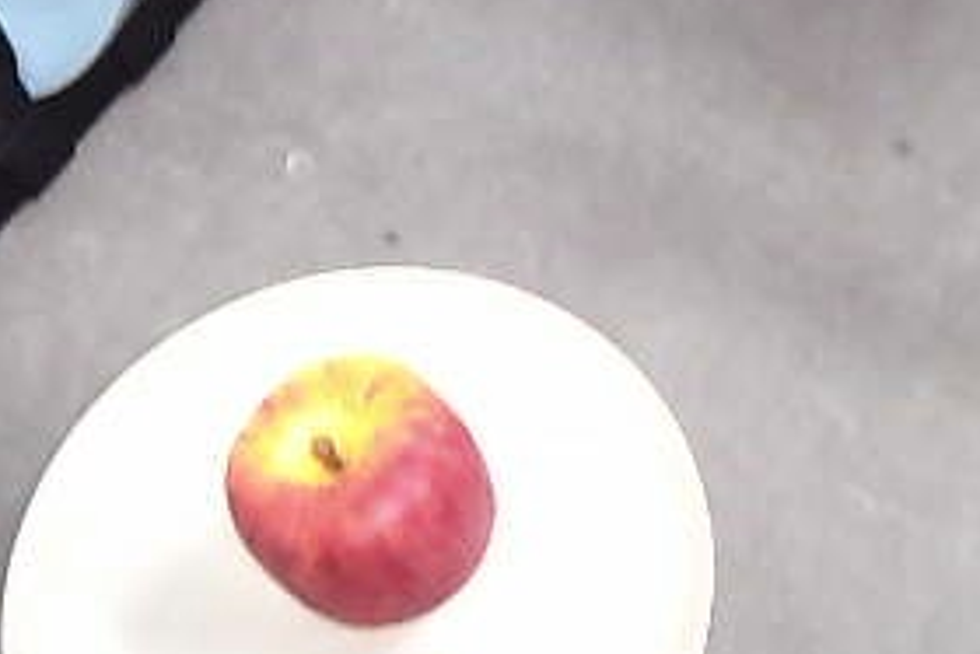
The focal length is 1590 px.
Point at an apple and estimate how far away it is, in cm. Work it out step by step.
Pixel: (358, 484)
Edges: (266, 397), (457, 588)
Apparent size = √((457 - 266)² + (588 - 397)²) = 270 px
True size ≈ 7.4 cm
Depth = focal length · true size / apparent size = 1590 · 7.4 / 270 = 43.6 cm
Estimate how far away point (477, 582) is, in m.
0.466
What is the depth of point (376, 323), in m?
0.501
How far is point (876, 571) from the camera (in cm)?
45.3
